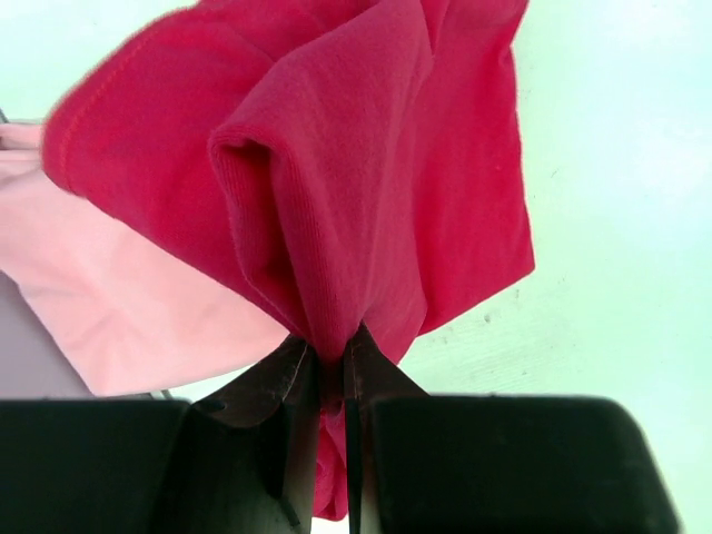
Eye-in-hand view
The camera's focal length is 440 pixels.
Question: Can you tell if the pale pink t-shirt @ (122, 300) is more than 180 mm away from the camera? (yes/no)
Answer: Yes.

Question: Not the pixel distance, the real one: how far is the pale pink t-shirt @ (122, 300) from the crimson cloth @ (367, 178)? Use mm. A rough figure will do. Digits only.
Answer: 273

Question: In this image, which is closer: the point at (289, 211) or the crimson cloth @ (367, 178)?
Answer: point at (289, 211)

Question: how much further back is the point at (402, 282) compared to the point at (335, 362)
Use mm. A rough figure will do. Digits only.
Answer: 79

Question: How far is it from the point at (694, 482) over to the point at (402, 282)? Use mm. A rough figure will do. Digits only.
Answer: 410

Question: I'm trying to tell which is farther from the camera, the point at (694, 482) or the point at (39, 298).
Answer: point at (694, 482)

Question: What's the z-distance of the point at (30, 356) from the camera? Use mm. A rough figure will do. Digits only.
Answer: 331

